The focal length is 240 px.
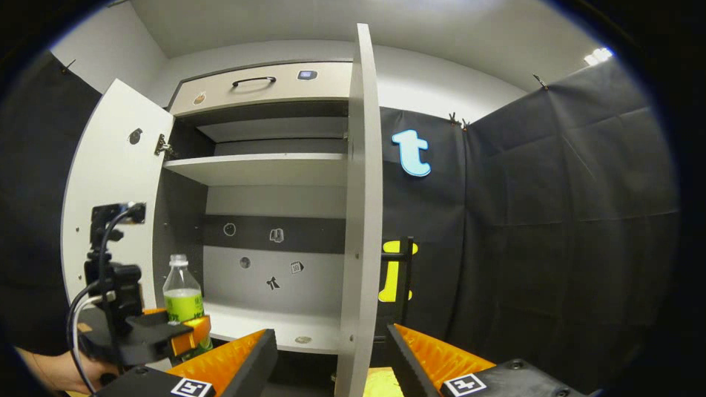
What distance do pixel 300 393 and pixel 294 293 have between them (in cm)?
35.8

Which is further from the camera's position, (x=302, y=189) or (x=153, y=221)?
(x=302, y=189)

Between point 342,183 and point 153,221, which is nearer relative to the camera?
point 153,221

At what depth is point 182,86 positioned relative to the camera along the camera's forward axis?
0.492 metres

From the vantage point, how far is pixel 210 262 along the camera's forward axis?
0.651m

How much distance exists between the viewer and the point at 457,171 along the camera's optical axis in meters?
1.203

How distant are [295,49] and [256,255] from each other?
2155 millimetres

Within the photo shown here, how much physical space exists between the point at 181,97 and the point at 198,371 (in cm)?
71.1

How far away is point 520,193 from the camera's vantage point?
2.698 feet

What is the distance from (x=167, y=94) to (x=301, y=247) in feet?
5.993

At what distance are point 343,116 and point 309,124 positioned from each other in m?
0.108

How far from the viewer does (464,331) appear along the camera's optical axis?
87.2cm

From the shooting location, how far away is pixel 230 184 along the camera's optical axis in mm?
695

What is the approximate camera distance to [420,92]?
151.1 cm

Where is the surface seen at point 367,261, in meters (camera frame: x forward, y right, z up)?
(0.184, 0.012, -0.057)

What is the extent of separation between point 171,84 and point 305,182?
74.54 inches

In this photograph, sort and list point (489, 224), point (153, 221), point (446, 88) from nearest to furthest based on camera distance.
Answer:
point (153, 221)
point (489, 224)
point (446, 88)

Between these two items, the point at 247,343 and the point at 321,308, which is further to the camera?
the point at 321,308

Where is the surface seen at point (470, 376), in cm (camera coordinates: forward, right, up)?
(5.8, 4.9, -7.4)

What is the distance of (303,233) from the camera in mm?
708

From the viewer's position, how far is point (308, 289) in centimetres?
67.1

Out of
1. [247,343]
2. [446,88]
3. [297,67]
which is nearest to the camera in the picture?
[247,343]

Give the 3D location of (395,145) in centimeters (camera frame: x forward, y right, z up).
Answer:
(118.9, 22.2, 30.9)
